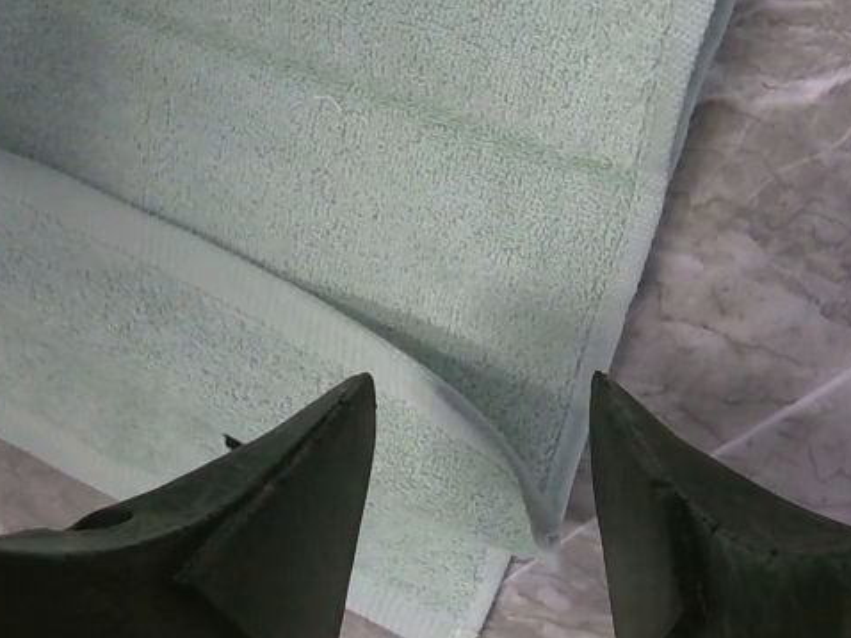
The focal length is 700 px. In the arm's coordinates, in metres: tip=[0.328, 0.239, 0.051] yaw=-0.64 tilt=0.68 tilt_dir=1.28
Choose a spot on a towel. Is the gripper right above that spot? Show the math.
Towel: at (324, 130)
Where the gripper would land: (517, 349)
Offset right in the picture ≈ -0.050 m
Offset up in the picture ≈ 0.054 m
Picture right, in the arm's axes = (cos(yaw), sin(yaw)) = (cos(-0.64), sin(-0.64)) = (0.802, -0.597)
Picture up, in the arm's axes = (-sin(yaw), cos(yaw)) = (0.597, 0.802)
Move = offset right × picture right + offset up × picture up = -0.050 × (0.802, -0.597) + 0.054 × (0.597, 0.802) = (-0.008, 0.073) m
Goal = tip + move = (0.328, 0.239) + (-0.008, 0.073) = (0.320, 0.312) m
Distance to move = √((-0.008)² + 0.073²) = 0.073 m
Lined up (within 0.02 m)? 0.073 ≥ 0.02, so no
